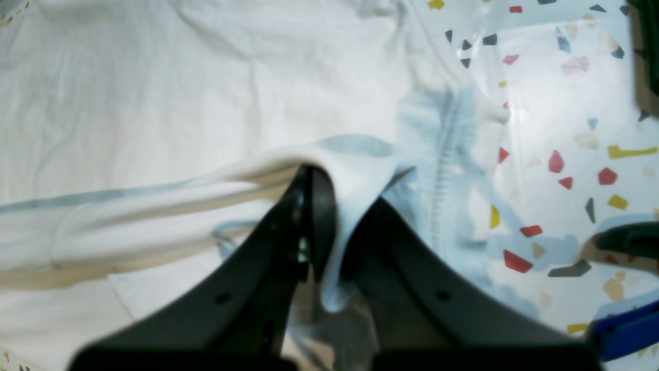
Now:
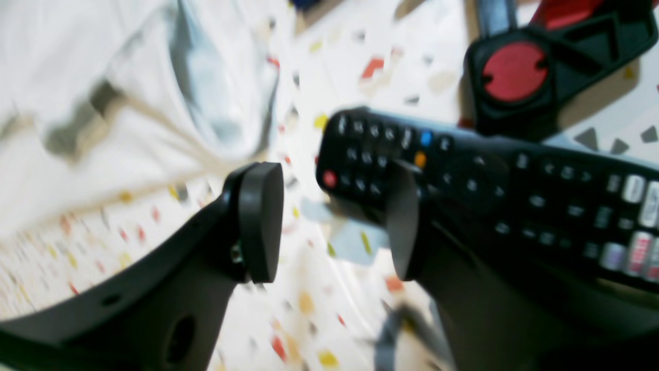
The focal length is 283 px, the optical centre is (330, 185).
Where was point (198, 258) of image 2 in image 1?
on the gripper
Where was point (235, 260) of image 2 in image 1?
on the gripper
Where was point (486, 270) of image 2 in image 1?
on the gripper
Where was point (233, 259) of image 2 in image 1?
on the gripper
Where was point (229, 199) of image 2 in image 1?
on the gripper
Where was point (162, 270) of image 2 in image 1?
on the gripper
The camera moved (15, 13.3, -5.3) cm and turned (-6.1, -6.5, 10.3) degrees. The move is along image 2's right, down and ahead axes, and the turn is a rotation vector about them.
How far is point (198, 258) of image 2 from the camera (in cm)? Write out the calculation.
In image 1: it moves with the camera, so can't triangulate
Estimated depth: about 6.9 cm
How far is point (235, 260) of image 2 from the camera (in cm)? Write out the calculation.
In image 1: it moves with the camera, so can't triangulate
Estimated depth: about 8.6 cm
